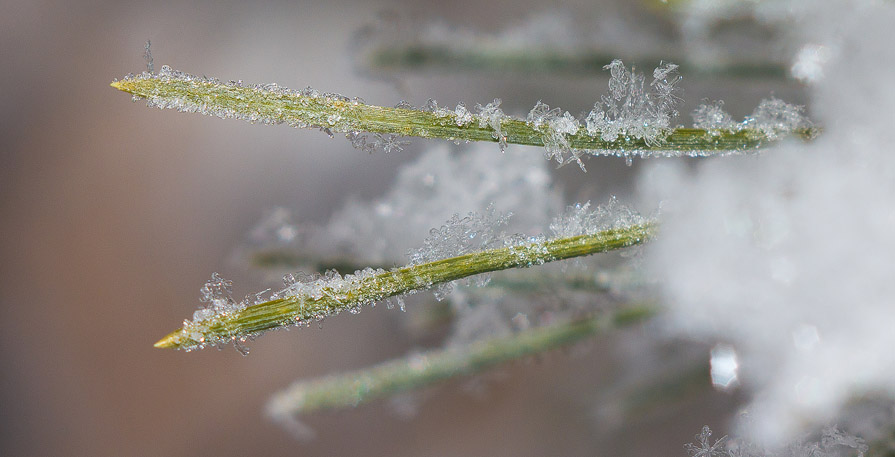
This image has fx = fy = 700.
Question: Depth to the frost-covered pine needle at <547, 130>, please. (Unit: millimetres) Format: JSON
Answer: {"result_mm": 27}

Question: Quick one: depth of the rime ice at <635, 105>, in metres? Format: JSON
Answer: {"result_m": 0.029}

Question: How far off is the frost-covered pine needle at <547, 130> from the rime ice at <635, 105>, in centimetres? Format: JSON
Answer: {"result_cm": 0.5}

